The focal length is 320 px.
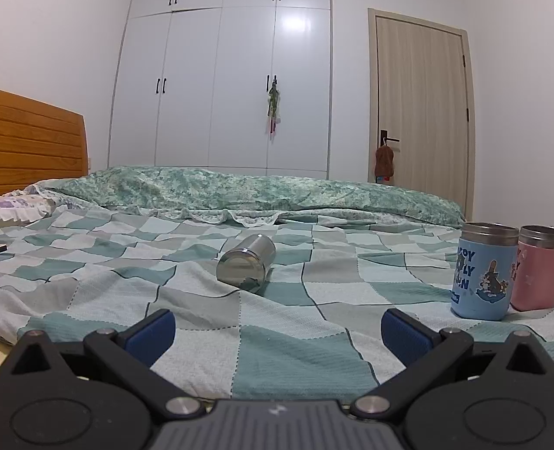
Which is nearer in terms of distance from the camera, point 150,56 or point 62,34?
point 62,34

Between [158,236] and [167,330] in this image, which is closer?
[167,330]

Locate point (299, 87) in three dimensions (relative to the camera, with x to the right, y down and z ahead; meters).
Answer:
(0.167, -1.024, 2.263)

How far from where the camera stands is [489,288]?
12.24 inches

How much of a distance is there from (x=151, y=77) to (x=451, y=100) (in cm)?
243.9

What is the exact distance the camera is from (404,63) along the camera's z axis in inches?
87.23

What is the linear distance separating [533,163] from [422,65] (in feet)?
3.912

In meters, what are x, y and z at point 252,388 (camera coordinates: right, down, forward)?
(-0.017, 0.113, 0.204)

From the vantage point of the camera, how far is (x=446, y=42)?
2.174 m

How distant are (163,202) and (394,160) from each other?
1781 mm

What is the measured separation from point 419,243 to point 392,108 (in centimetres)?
177.2

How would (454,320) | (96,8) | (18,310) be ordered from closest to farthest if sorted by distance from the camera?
(18,310) < (454,320) < (96,8)

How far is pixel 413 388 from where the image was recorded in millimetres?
65

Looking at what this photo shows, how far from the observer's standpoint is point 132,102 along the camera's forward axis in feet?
7.574

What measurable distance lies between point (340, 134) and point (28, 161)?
204.8 cm

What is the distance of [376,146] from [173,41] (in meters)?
1.817

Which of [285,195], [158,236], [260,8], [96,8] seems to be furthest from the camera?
[260,8]

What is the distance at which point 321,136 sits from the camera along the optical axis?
2.302 meters

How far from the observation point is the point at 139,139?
92.11 inches

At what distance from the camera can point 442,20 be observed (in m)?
2.149

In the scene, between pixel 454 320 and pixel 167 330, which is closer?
pixel 167 330

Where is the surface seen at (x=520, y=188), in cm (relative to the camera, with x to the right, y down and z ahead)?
(165.7, -25.4, 174.9)

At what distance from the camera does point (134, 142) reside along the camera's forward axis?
92.30 inches
